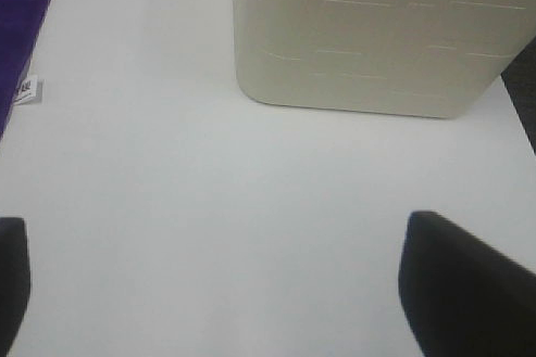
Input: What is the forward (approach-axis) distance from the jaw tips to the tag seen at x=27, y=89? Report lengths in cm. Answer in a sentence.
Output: Along where the gripper points, the separation between its tips and the tag seen at x=27, y=89 is 33.1 centimeters.
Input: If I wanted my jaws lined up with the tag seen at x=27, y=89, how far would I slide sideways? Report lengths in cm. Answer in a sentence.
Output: Compared with the fingertips, the tag seen at x=27, y=89 sits off to the side by 14.7 centimeters left.
